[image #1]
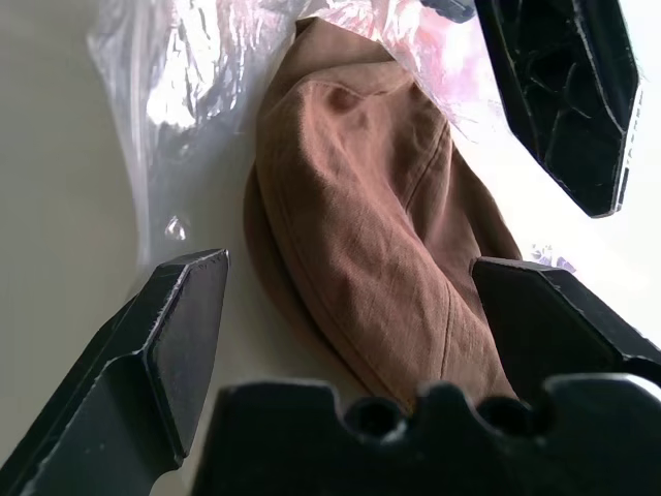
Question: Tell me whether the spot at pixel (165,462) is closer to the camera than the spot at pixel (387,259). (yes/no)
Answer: yes

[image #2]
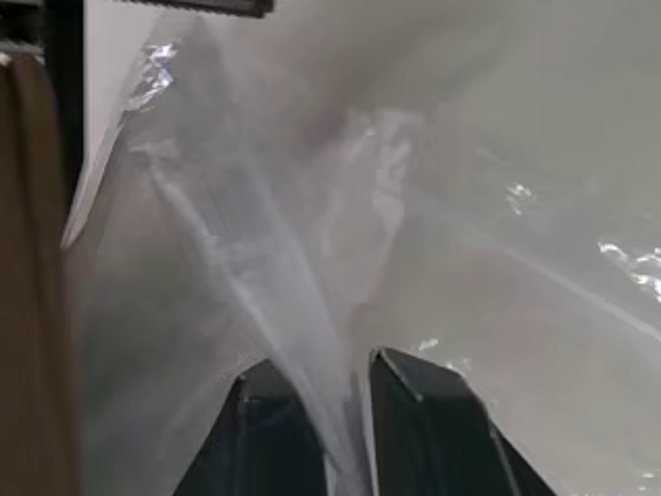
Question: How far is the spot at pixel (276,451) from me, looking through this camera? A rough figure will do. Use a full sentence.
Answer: The spot at pixel (276,451) is at a depth of 3 in.

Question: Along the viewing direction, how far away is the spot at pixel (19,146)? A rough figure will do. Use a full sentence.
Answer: The spot at pixel (19,146) is at a depth of 5 in.

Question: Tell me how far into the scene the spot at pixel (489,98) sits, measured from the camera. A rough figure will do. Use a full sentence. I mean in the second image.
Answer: The spot at pixel (489,98) appears at a camera distance of 6 in.

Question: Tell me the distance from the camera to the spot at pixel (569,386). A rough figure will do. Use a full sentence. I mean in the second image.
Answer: Judging by eye, the spot at pixel (569,386) is 5 in from the camera.

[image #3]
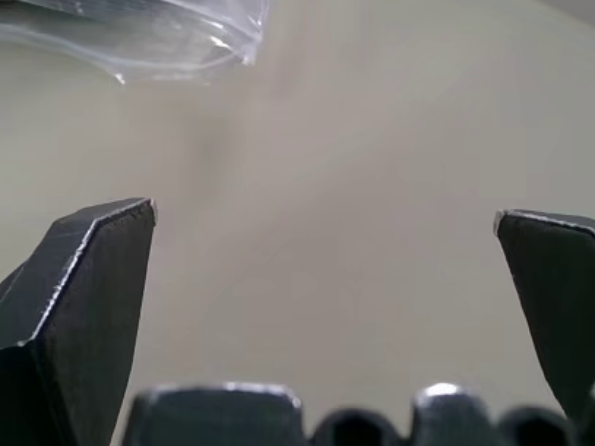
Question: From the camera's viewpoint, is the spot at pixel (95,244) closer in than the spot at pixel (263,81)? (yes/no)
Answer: yes

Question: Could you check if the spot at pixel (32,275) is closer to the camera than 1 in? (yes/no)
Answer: no

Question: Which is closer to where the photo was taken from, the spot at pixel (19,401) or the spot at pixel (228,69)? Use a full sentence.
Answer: In the depth comparison of the spot at pixel (19,401) and the spot at pixel (228,69), the closer one is the spot at pixel (19,401).

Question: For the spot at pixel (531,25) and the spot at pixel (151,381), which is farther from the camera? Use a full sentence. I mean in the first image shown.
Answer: Of the two, the spot at pixel (531,25) and the spot at pixel (151,381), the farther is the spot at pixel (531,25).

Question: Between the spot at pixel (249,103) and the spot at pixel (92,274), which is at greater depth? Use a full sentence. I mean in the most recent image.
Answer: Of the spot at pixel (249,103) and the spot at pixel (92,274), the more remote from the camera is the spot at pixel (249,103).

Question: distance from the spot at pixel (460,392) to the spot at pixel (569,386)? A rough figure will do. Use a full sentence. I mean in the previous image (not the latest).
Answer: Measured in 3D, the distance from the spot at pixel (460,392) to the spot at pixel (569,386) is 2 in.

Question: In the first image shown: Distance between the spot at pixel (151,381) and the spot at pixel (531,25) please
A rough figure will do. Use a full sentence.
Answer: The distance from the spot at pixel (151,381) to the spot at pixel (531,25) is 4 in.

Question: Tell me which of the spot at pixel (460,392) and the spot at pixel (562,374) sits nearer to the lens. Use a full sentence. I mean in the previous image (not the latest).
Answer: When the spot at pixel (460,392) and the spot at pixel (562,374) are compared by distance to the camera, the closer is the spot at pixel (460,392).

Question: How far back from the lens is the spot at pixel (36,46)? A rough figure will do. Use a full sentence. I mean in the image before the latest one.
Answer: The spot at pixel (36,46) has a depth from the camera of 7 in.

